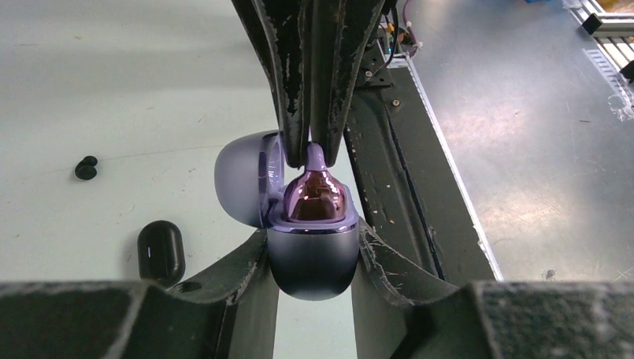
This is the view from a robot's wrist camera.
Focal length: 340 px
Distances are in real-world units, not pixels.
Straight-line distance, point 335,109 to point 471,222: three hundred forty-eight millimetres.
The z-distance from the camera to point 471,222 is three hundred eighty-five millimetres.
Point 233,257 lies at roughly ninety-seven millimetres from the camera.
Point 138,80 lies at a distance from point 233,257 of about four hundred twenty-three millimetres.
